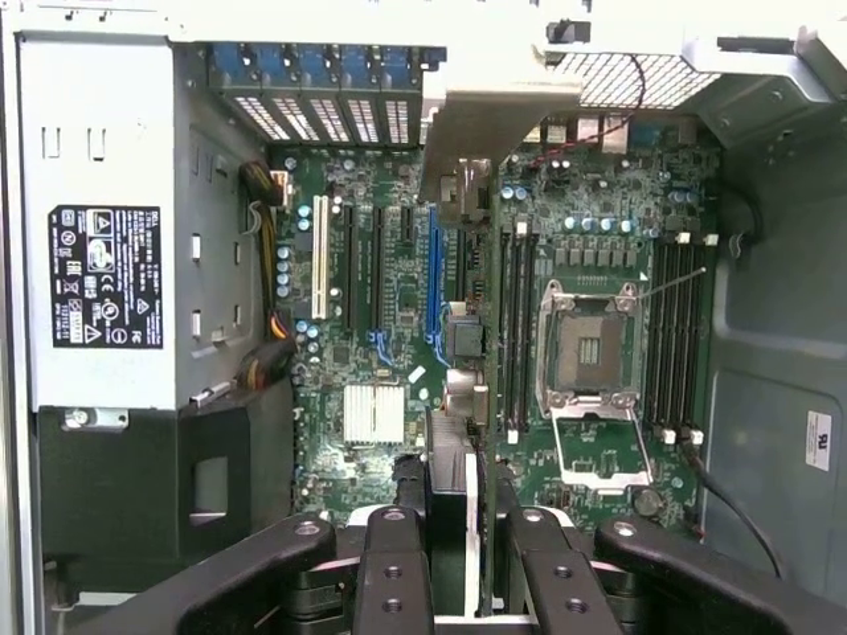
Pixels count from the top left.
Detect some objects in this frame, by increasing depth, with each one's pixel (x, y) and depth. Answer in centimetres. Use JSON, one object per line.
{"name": "black cable", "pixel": [757, 233], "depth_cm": 33.8}
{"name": "black cable", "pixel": [706, 479], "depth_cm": 35.7}
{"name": "green motherboard", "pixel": [368, 279], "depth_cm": 37.7}
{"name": "silver heatsink", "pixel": [373, 414], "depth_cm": 38.0}
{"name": "metal CPU socket", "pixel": [586, 361], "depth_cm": 38.3}

